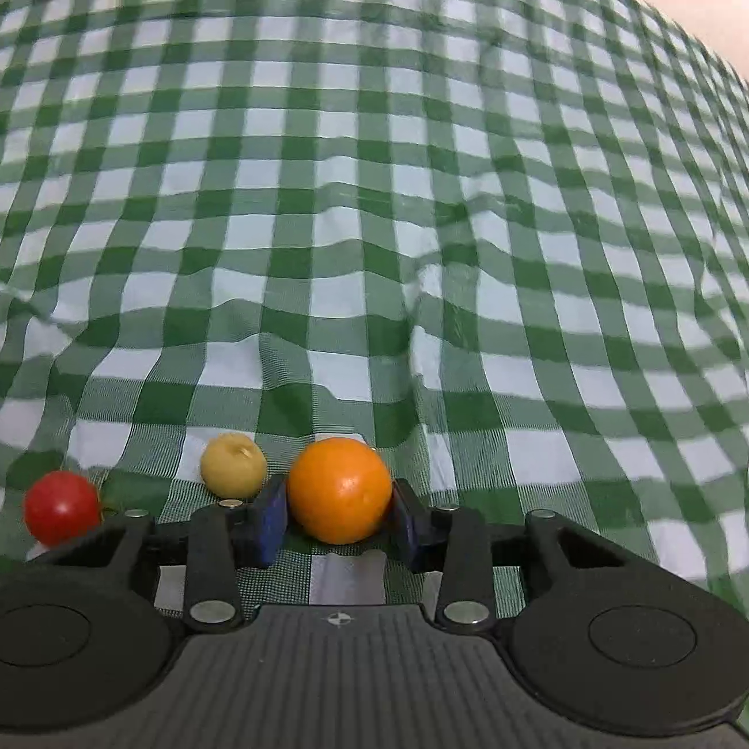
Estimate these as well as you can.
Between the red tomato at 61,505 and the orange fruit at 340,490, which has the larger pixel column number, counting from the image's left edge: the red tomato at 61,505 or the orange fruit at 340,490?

The orange fruit

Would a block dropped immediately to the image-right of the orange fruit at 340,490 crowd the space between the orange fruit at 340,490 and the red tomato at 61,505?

No

